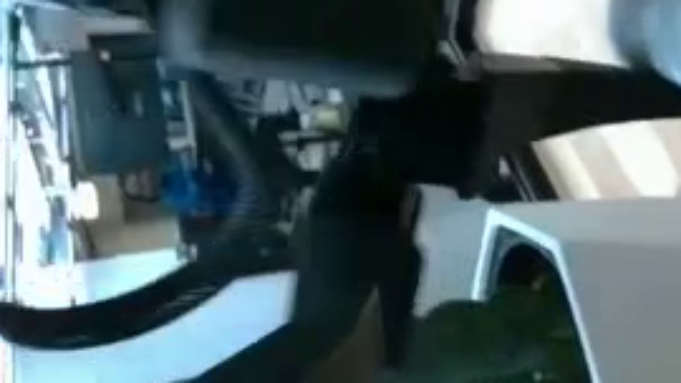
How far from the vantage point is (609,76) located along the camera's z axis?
0.18 metres

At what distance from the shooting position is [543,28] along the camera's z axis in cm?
62.4

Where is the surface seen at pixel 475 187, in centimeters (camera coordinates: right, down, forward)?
(2.9, -0.1, 17.3)

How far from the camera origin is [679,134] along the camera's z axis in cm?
46.0

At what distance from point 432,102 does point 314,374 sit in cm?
10.1

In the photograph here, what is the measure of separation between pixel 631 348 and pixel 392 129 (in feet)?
0.68

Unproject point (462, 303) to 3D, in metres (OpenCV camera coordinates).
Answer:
(0.057, 0.052, 0.377)

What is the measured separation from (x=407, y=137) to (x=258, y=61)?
0.07m

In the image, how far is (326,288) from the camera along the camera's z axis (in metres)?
0.18

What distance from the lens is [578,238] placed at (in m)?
0.35

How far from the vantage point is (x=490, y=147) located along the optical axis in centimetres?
17.2

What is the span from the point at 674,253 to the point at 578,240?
4.9 centimetres

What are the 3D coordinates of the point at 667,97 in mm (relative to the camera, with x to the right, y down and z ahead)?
(75, -22, 178)

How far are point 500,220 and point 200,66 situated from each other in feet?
0.97

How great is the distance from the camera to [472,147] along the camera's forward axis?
17.3 cm

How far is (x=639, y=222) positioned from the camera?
37.5cm

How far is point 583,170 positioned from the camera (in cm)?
59.1
